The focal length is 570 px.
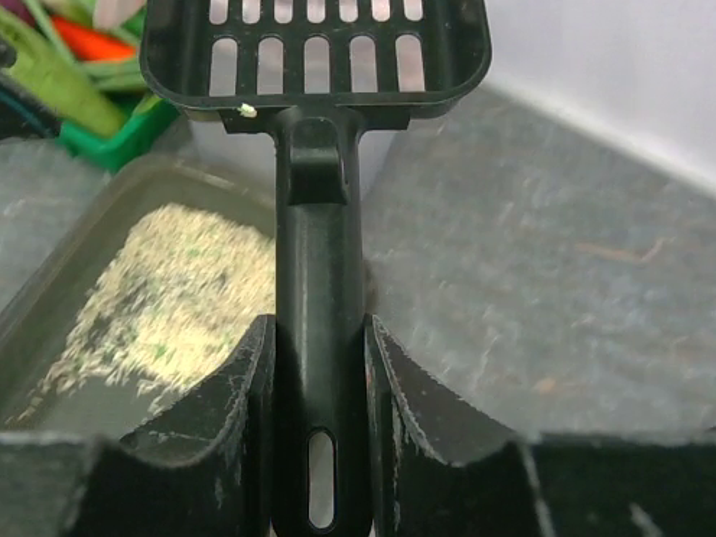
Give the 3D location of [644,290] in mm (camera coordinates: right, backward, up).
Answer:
(300, -605, -23)

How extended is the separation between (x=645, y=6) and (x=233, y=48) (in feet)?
1.868

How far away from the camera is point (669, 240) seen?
64.4 centimetres

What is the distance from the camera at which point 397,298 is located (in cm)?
55.5

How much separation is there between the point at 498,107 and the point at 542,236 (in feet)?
0.607

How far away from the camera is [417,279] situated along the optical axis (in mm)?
568

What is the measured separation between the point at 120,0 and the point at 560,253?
48.0 cm

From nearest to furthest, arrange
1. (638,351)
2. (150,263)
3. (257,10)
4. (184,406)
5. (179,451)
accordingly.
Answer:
(179,451) < (184,406) < (257,10) < (150,263) < (638,351)

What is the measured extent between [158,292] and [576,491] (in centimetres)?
52.0

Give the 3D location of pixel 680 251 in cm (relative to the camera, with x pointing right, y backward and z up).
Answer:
(35.6, -63.8, 1.8)

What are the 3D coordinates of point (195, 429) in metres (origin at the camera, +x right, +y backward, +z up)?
(-0.023, -0.080, -0.023)

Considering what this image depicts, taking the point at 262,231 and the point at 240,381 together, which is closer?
the point at 240,381

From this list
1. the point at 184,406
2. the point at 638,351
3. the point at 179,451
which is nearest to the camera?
the point at 179,451

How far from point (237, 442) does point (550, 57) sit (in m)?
0.710

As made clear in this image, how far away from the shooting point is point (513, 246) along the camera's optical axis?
605mm

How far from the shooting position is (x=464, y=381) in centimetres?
52.5

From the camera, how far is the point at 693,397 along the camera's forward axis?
556 mm

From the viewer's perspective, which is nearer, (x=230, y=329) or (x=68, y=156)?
(x=230, y=329)

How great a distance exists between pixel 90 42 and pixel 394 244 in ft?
1.312

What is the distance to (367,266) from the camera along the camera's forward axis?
0.566 metres

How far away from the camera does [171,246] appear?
1.746 ft

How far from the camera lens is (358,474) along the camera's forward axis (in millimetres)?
125
